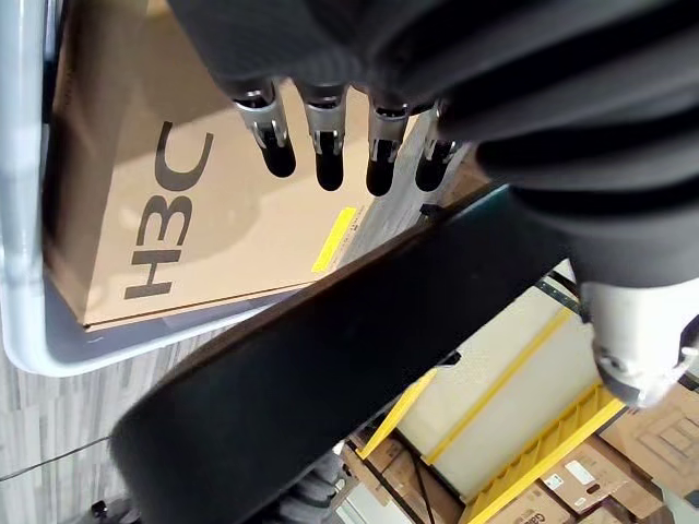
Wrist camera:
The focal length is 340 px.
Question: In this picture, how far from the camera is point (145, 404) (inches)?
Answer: The depth is 4.7 inches.

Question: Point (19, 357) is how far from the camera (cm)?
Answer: Approximately 32.5 centimetres.

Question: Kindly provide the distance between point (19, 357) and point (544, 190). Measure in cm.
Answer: Straight line: 45.2 centimetres.

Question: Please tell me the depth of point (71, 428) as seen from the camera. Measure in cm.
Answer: Maybe 108.5 centimetres.

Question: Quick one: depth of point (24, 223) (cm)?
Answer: Estimated at 27.4 centimetres.

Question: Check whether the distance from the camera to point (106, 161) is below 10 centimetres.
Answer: No.

